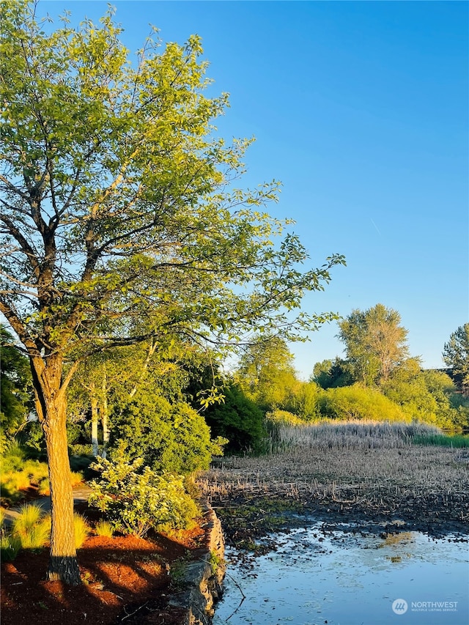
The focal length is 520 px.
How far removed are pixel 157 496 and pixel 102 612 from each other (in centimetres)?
186

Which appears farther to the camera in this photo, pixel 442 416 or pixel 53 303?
pixel 442 416

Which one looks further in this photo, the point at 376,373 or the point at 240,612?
the point at 376,373

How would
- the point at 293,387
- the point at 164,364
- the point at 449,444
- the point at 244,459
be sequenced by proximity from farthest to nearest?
the point at 293,387 > the point at 449,444 > the point at 244,459 > the point at 164,364

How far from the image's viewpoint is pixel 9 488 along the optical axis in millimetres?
10469

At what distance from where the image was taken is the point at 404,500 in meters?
12.8

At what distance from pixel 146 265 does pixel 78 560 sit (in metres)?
3.61

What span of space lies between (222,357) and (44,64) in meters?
3.32

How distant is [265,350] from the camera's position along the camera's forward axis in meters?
5.38

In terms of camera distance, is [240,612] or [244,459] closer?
[240,612]

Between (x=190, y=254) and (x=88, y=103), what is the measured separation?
1.61 meters

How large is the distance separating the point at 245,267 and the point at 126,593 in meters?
3.61

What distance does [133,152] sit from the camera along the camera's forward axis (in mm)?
5223

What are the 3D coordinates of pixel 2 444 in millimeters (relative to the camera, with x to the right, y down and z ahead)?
(-4203, 2391, 9352)

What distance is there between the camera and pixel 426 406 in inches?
1827

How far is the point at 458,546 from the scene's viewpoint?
9.17 metres

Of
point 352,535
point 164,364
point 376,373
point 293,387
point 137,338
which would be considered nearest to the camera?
point 137,338

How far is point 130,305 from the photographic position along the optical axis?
227 inches

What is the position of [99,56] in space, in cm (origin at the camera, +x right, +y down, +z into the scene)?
(-138, -262, 528)

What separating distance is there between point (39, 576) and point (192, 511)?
3.10 m

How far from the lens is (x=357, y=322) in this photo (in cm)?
6162

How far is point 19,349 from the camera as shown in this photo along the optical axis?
15.9 feet

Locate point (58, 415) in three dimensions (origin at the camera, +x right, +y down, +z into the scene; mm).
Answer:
(-1800, 1055, 5270)
